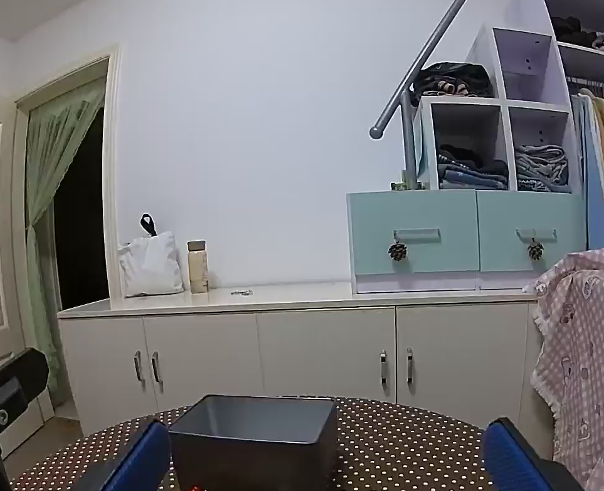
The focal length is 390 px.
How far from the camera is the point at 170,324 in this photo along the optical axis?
42.72 inches

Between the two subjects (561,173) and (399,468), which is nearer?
(399,468)

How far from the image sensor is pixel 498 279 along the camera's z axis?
101.2 centimetres

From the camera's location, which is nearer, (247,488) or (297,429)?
(247,488)

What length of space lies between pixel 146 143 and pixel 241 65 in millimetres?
527

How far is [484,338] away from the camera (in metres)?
0.926

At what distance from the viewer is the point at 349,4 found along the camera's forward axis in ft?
4.687

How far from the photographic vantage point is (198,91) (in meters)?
1.547

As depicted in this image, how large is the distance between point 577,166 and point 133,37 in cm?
197.1

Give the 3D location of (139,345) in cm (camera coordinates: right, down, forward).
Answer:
(-50.7, 29.3, 110.5)

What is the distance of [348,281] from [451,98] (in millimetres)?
744

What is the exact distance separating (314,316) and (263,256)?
52.8cm

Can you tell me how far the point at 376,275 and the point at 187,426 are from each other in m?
0.815

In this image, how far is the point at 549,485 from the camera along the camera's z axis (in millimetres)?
62

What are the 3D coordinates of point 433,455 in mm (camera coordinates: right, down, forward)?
(132, 208, 334)

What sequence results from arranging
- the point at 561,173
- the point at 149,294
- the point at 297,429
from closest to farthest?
the point at 297,429 < the point at 561,173 < the point at 149,294

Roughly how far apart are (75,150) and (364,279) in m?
1.765

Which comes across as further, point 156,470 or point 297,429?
point 297,429

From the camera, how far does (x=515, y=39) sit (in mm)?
1046

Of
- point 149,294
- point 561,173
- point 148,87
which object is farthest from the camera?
point 148,87

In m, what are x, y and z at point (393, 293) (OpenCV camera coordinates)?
(0.249, 0.128, 1.035)

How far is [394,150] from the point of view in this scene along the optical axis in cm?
139.7

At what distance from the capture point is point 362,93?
4.653 feet
